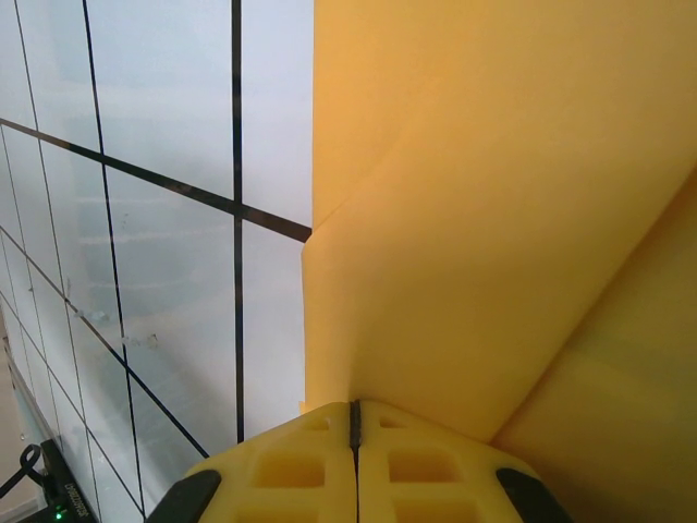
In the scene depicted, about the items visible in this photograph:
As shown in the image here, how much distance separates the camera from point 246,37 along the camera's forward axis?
0.096m

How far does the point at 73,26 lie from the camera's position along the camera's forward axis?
0.552 feet

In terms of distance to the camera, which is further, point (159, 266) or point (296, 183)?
point (159, 266)

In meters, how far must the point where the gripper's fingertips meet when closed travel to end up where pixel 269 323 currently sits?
0.036

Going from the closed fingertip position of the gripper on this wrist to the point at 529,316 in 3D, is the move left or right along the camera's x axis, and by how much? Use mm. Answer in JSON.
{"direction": "right", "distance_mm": 25}

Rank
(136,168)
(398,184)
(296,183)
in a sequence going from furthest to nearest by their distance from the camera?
(136,168) > (296,183) > (398,184)

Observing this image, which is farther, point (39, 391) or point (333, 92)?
point (39, 391)

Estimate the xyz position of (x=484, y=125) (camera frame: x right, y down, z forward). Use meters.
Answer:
(0.019, -0.020, 0.061)

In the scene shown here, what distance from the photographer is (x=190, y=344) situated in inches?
5.99

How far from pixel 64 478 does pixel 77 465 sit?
44 millimetres

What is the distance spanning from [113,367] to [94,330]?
0.029 metres

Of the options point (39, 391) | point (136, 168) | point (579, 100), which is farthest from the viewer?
point (39, 391)

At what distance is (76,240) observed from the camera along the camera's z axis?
0.227m

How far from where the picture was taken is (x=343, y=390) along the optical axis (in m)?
0.095

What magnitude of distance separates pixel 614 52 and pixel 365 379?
68 millimetres

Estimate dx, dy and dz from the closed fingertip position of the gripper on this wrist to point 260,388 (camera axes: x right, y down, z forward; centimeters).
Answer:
(-2.7, 0.1, 3.1)

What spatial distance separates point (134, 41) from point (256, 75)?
66mm

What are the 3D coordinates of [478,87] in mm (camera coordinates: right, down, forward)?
(18, -25, 60)

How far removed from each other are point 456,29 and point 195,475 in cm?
7.5

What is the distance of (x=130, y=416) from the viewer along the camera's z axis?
0.224 m

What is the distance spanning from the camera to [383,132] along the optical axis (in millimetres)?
73

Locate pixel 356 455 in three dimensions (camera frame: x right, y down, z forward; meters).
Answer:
(0.001, 0.030, 0.067)

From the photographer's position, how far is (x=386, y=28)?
0.225ft

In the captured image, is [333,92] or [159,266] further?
[159,266]

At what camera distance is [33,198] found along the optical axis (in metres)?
0.280

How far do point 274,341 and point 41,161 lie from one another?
221 millimetres

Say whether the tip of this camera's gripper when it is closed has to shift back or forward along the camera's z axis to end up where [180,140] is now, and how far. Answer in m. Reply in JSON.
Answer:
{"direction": "forward", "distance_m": 0.034}
